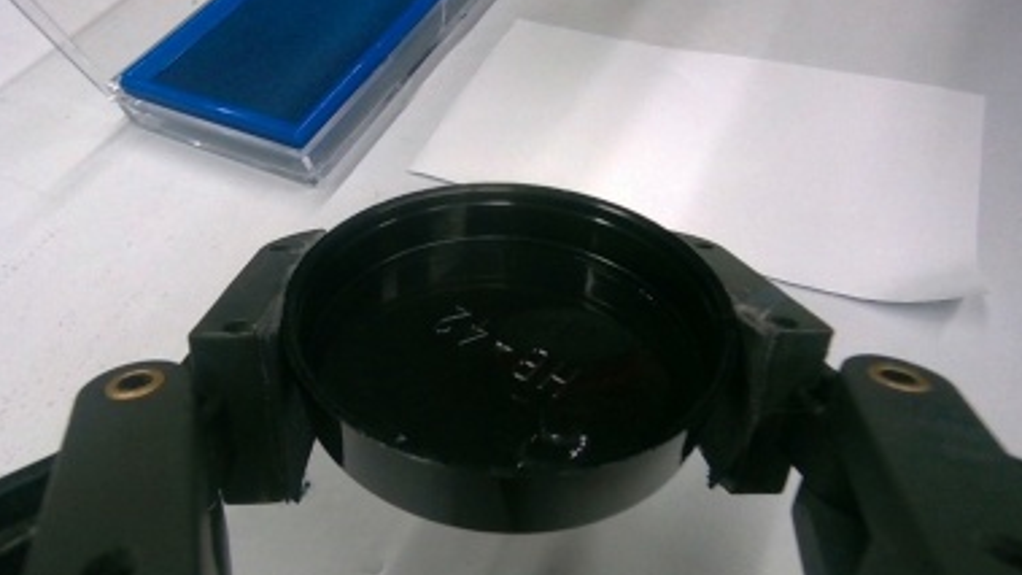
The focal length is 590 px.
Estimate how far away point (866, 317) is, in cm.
13.9
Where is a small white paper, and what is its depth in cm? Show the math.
Pixel: (734, 152)
Edge pixels: (444, 120), (980, 205)
Span in the image = √((980 - 444)² + (205 - 120)²) = 543 px
Physical span ≈ 15.1 cm
Distance = focal length · physical span / span in the image = 590 · 15.1 / 543 = 16.4 cm
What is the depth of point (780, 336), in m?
0.062
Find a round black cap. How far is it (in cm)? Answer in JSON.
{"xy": [513, 395], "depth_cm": 7.7}
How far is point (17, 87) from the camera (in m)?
0.238
